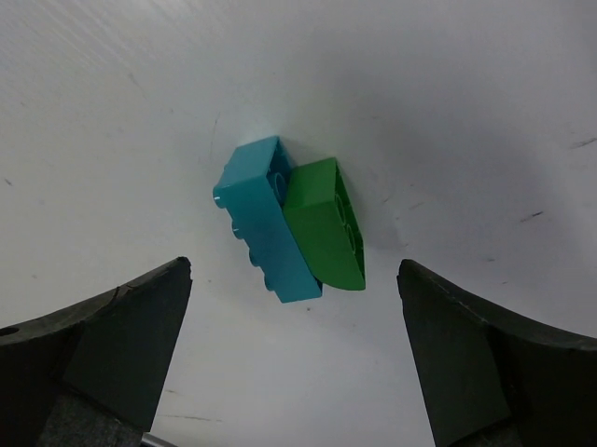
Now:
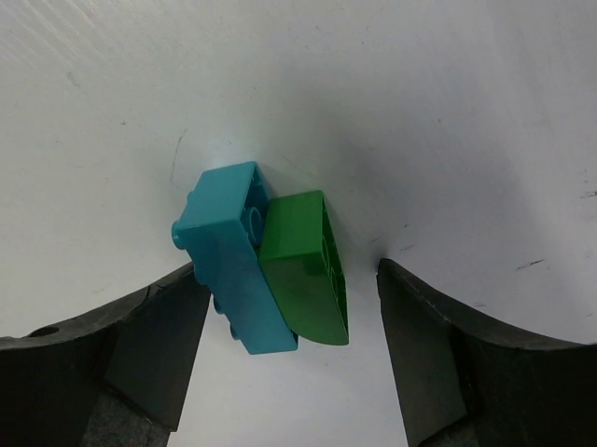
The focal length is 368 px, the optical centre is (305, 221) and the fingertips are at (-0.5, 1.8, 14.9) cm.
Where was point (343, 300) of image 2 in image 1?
[361, 255]
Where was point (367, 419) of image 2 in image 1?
[395, 381]
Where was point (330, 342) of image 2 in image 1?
[350, 287]
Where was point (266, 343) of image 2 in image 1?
[295, 291]
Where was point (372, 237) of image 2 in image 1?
[383, 197]
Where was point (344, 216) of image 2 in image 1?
[357, 180]
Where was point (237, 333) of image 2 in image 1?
[270, 284]
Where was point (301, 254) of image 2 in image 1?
[316, 204]
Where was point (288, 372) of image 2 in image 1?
[319, 332]
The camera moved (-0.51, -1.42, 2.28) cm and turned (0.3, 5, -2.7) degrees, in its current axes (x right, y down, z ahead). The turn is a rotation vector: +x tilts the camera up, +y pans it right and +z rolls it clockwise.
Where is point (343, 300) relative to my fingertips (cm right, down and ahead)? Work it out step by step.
In image 1: (361, 255)
Lens distortion: small
With the camera's turn undone = (361, 255) rotated by (-0.3, -5, 2.7) degrees = (327, 258)
Shift in y = 258 - 300 = -42 px
Pixels from centre = 258 - 221 = 37 px
Depth = (focal length · move down - pixels from centre · move ahead) / shift = (368 · (-1.42) - 37 · 2.28) / (-42) = (-522.56 - 84.36) / (-42) = -606.92 / (-42) = 14.5 cm
Right of the camera = (x - centre x) · depth / focal length = (343 - 305) · 14.5 / 368 = 1.5 cm
Down from the camera = (y - centre y) · depth / focal length = (300 - 221) · 14.5 / 368 = 3.1 cm
Offset = (right, down, depth) - fingertips = (1.5, 3.1, 14.5) - (-0.5, 1.8, 14.9) = (2.0, 1.3, -0.4) cm
If I closed now, would that point be between the fingertips? maybe
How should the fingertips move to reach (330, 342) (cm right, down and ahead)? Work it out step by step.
In image 1: (350, 287)
Lens distortion: small
With the camera's turn undone = (350, 287) rotated by (-0.3, -5, 2.7) degrees = (315, 290)
Shift in y = 290 - 342 = -52 px
Pixels from centre = 290 - 221 = 69 px
Depth = (focal length · move down - pixels from centre · move ahead) / shift = (368 · (-1.42) - 69 · 2.28) / (-52) = (-522.56 - 157.32) / (-52) = -679.88 / (-52) = 13.1 cm
Right of the camera = (x - centre x) · depth / focal length = (330 - 305) · 13.1 / 368 = 0.9 cm
Down from the camera = (y - centre y) · depth / focal length = (342 - 221) · 13.1 / 368 = 4.3 cm
Offset = (right, down, depth) - fingertips = (0.9, 4.3, 13.1) - (-0.5, 1.8, 14.9) = (1.4, 2.5, -1.8) cm
If I closed now, would that point be between the fingertips? maybe
